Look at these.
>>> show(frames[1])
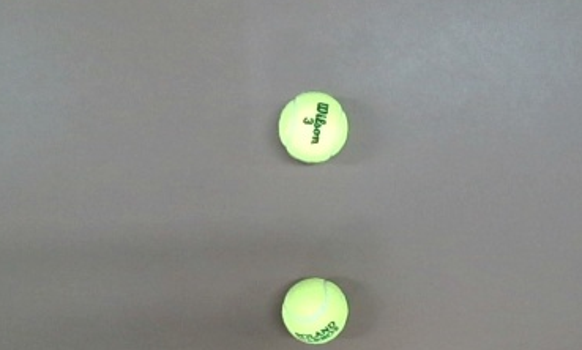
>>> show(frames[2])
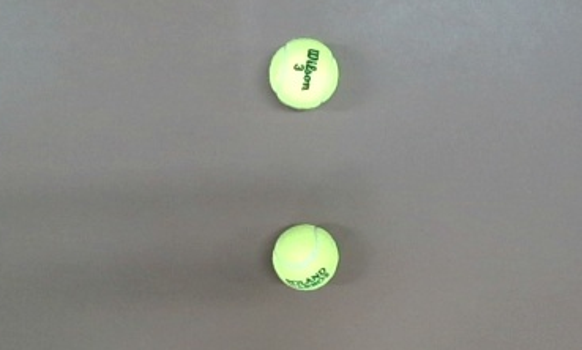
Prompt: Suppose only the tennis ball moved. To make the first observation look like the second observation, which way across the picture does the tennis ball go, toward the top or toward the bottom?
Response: Toward the top

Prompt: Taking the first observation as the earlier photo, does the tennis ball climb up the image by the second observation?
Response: Yes

